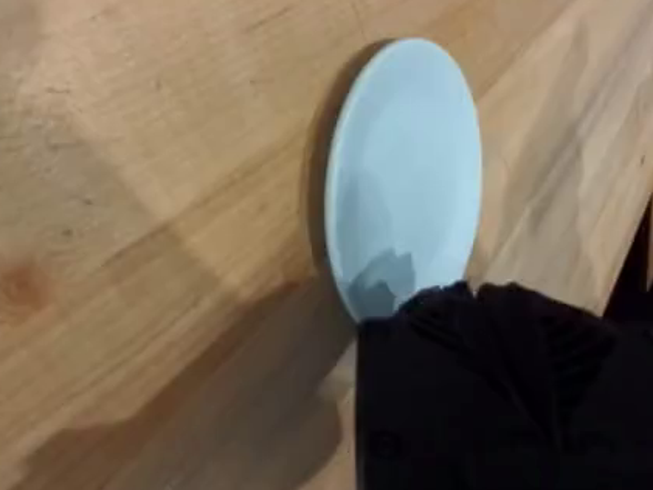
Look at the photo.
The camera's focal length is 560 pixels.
Let me know the depth of the surface at (x=28, y=152). A rough figure will do. Write numbers in words.
Eleven centimetres.
Is the surface at (x=124, y=273) nearer the camera than the surface at (x=321, y=242), or is it the reverse?
The surface at (x=124, y=273).
Which of these two is further from the camera: the surface at (x=340, y=169), the surface at (x=127, y=39)?
The surface at (x=340, y=169).
Is the surface at (x=190, y=265) at less than 20 centimetres from the camera? (Y/N)
Y.
How far is the surface at (x=495, y=13) from me, looking through this camera? A rough figure will do. Write numbers in words.
Twenty-seven centimetres.
How far are the surface at (x=127, y=39) and the surface at (x=124, y=273) from each other? A rough figure will do. Write numbers in words.
Five centimetres.
How far apart are the surface at (x=190, y=265) and the surface at (x=495, y=13) in real space, point to point? A rough figure will do. Write numbers in words.
Twenty-one centimetres.
